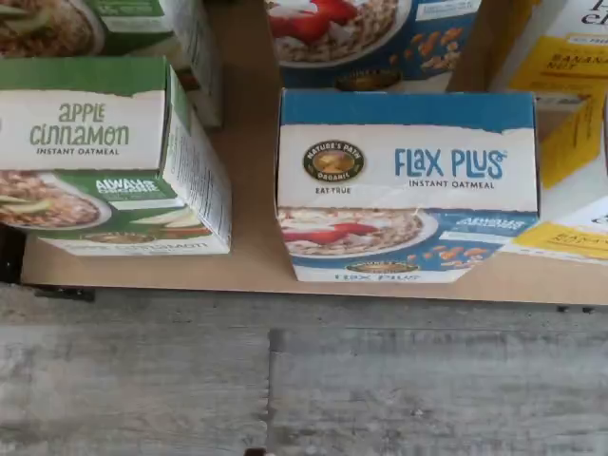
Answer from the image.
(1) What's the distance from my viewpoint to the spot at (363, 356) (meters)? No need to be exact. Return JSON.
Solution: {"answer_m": 0.53}
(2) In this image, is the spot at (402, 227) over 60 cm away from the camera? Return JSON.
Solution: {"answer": false}
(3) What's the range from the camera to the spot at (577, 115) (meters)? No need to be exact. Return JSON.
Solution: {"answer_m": 0.32}
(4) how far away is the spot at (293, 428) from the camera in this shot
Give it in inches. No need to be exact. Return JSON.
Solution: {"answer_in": 21}
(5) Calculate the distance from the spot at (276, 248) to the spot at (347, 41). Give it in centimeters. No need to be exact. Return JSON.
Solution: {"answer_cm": 18}
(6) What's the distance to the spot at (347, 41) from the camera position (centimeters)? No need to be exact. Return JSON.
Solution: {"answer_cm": 36}
